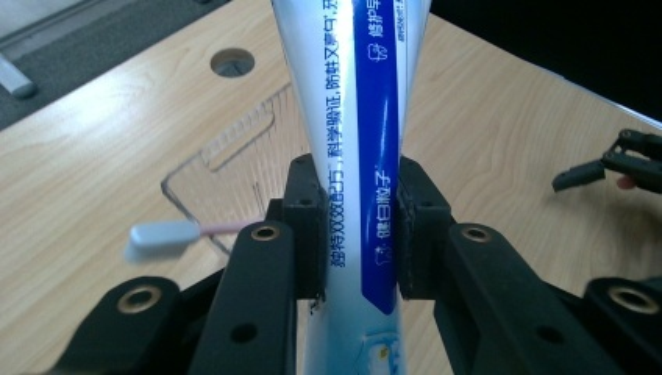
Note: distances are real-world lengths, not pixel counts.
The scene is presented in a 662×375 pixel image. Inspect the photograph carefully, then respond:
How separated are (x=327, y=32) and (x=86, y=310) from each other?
26.8 cm

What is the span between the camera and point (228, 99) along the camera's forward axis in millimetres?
351

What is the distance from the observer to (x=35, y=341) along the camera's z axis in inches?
9.04

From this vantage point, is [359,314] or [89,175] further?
[89,175]

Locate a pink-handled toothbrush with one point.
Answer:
[183, 232]

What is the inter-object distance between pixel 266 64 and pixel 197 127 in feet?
0.36

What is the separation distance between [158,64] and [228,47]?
0.257 feet

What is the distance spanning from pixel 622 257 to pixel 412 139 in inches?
8.40

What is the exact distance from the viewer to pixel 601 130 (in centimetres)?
37.6

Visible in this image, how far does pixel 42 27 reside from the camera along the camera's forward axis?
1.21m

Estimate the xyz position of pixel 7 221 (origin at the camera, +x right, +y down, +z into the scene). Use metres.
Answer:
(-0.258, 0.027, 0.268)

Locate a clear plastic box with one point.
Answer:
[234,157]

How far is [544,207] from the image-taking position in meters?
0.32

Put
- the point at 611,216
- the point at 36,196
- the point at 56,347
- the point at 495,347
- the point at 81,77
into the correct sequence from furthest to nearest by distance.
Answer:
the point at 81,77, the point at 611,216, the point at 36,196, the point at 56,347, the point at 495,347

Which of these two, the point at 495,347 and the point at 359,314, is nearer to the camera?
the point at 495,347

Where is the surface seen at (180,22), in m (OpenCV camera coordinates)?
(-0.576, -0.630, 1.284)

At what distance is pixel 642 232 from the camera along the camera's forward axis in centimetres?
31.5

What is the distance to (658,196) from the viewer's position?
33.7cm

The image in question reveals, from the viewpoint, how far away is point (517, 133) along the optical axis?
1.186 feet
